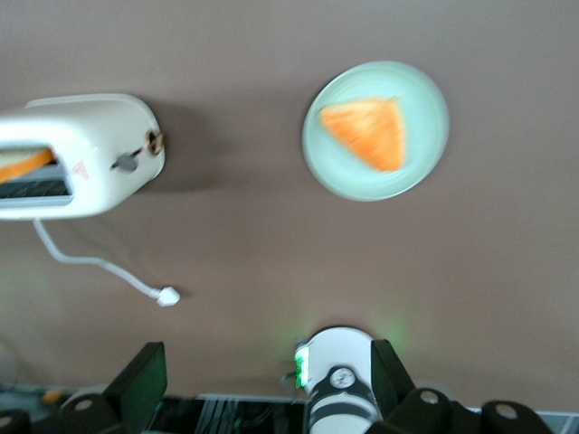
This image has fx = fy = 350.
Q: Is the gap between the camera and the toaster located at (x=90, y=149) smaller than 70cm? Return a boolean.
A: True
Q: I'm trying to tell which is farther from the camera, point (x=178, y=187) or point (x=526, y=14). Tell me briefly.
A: point (x=178, y=187)
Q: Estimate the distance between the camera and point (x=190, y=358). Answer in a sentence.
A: The depth is 80.1cm.
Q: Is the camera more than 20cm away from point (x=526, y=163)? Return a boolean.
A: True
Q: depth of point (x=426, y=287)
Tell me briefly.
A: Approximately 64.5cm.
